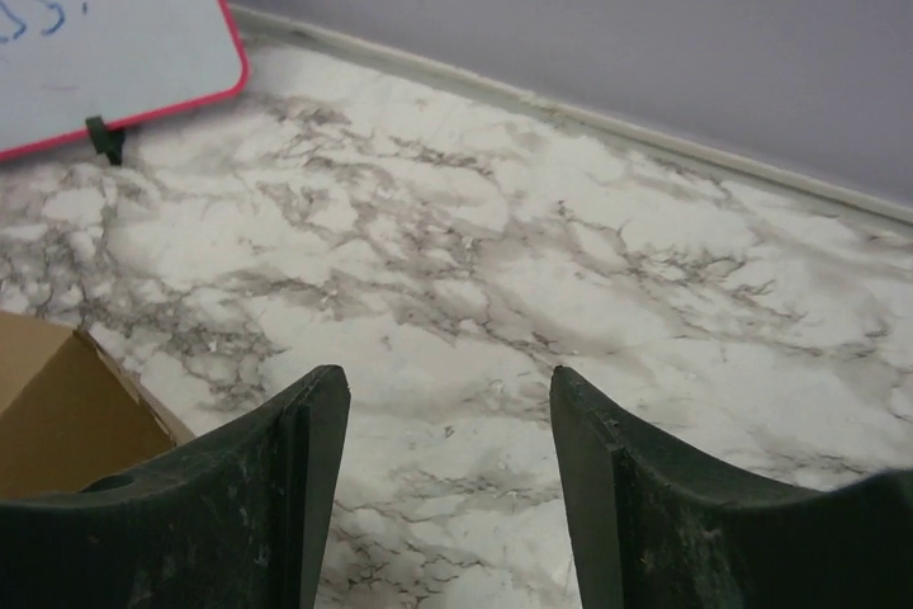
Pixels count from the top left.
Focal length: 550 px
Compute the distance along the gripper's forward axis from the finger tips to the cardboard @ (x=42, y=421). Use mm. 14 mm
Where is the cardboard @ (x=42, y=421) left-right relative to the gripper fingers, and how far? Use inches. 5.8 in to the left
